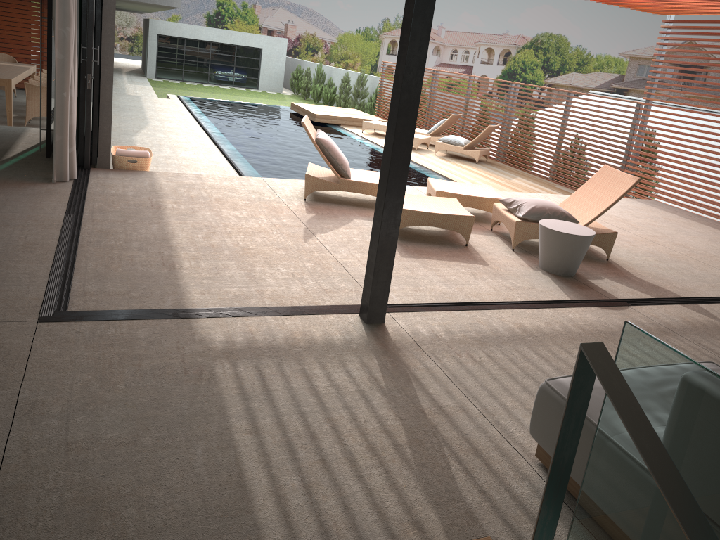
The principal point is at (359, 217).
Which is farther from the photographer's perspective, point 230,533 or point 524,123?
point 524,123

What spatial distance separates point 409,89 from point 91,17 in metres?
4.22

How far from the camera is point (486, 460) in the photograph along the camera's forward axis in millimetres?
2609

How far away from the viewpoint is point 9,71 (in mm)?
10478

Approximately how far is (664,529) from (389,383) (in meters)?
1.71

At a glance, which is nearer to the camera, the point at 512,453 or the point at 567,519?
the point at 567,519

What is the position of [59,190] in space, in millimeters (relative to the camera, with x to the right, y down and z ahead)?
(-2731, -251, 5646)

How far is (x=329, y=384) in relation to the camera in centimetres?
302

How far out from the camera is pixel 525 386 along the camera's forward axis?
10.7ft

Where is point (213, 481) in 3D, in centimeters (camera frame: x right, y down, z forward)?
(-53, 96, 226)

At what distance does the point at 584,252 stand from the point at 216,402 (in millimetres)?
3600

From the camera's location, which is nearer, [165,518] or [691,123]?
[165,518]

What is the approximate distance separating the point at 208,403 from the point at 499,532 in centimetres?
131

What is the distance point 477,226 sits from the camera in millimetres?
6544

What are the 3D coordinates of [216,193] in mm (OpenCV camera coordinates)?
(-1484, -256, 6412)

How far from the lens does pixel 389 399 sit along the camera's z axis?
9.74 feet

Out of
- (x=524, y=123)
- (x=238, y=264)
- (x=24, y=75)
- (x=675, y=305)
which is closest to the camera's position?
(x=238, y=264)

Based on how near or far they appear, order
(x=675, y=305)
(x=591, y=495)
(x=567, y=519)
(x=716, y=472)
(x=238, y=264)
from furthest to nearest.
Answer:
(x=675, y=305) → (x=238, y=264) → (x=567, y=519) → (x=591, y=495) → (x=716, y=472)

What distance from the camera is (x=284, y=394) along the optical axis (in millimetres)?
2886

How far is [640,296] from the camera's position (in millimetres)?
5053

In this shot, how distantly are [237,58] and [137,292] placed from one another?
29.6m

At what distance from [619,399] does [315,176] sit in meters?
5.41

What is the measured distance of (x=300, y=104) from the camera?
1783cm
